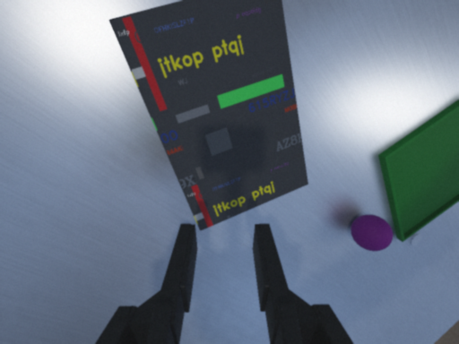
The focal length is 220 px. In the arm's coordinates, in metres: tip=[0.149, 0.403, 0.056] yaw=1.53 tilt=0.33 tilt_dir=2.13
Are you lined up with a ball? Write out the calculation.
Ball: at (371, 232)
Spot straight below the gripper: (202, 186)
Error right in the picture ≈ 0.206 m
Error up in the picture ≈ -0.081 m
Picture right, in the arm's axes = (cos(yaw), sin(yaw)) = (cos(1.53), sin(1.53)) = (0.041, 0.999)
Picture up, in the arm's axes = (-sin(yaw), cos(yaw)) = (-0.999, 0.041)
Move = error right * picture right + error up * picture up = 0.206 * (0.041, 0.999) + (-0.081) * (-0.999, 0.041) = (0.089, 0.202) m
New position = tip + move = (0.149, 0.403) + (0.089, 0.202) = (0.238, 0.605) m
Distance to move = sqrt(0.089^2 + 0.202^2) = 0.221 m
Lined up (within 0.02 m)? 0.221 >= 0.02, so no
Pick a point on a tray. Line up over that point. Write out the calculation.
Tray: at (423, 172)
Spot straight below the gripper: (202, 186)
Error right in the picture ≈ 0.322 m
Error up in the picture ≈ -0.025 m, after correcting for the viewing angle (in raw pixels, the point is above the landing spot)
Picture right, in the arm's axes = (cos(yaw), sin(yaw)) = (cos(1.53), sin(1.53)) = (0.041, 0.999)
Picture up, in the arm's axes = (-sin(yaw), cos(yaw)) = (-0.999, 0.041)
Move = error right * picture right + error up * picture up = 0.322 * (0.041, 0.999) + (-0.025) * (-0.999, 0.041) = (0.038, 0.321) m
New position = tip + move = (0.149, 0.403) + (0.038, 0.321) = (0.187, 0.724) m
Distance to move = sqrt(0.038^2 + 0.321^2) = 0.323 m
Lined up before the move (within 0.02 m)? 0.323 >= 0.02, so no
